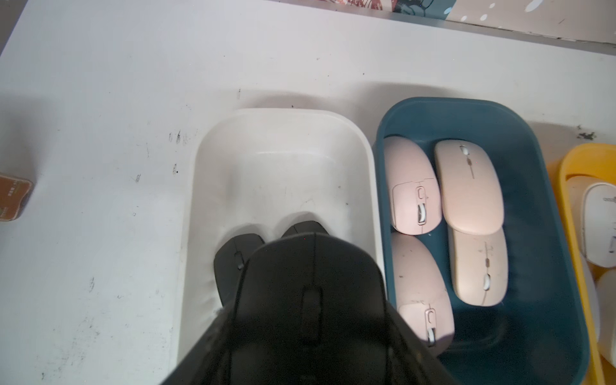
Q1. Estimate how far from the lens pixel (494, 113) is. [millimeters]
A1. 224 mm

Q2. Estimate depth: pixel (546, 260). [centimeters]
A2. 20.4 cm

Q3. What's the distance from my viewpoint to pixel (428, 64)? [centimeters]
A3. 31.0 cm

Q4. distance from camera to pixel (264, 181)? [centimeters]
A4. 24.7 cm

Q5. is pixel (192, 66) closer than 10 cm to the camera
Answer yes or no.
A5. no

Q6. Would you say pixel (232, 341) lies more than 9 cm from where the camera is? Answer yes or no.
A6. no

